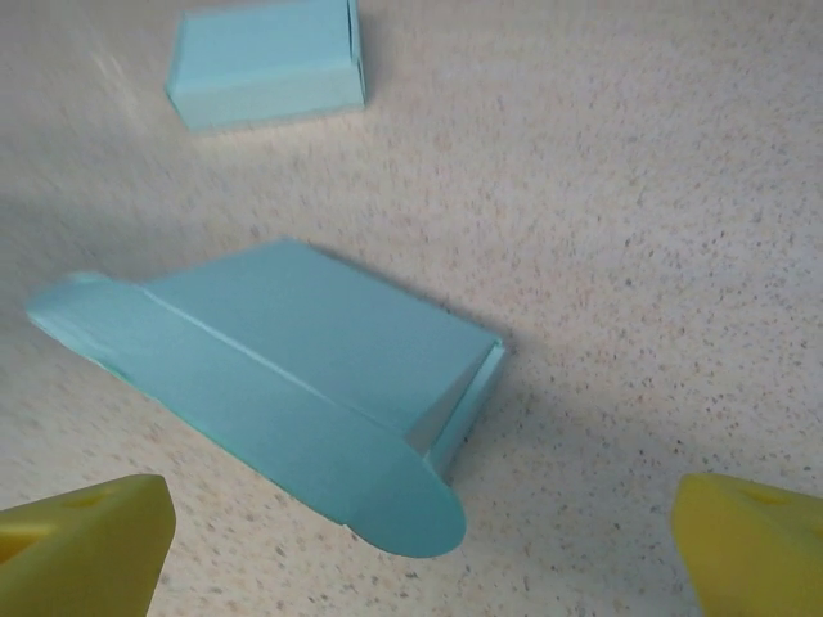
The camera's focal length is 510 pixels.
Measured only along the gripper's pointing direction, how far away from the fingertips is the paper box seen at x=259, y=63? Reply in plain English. To be level with the paper box seen at x=259, y=63, the gripper must still advance 36.7 centimetres.
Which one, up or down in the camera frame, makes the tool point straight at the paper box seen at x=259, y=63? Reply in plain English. To point right at the paper box seen at x=259, y=63, the image-frame shift for the gripper is up.
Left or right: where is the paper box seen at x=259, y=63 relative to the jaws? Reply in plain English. With the gripper as reference, the paper box seen at x=259, y=63 sits to the left.
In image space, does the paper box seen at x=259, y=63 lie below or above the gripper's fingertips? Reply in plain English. In the image, the paper box seen at x=259, y=63 is above the gripper's fingertips.
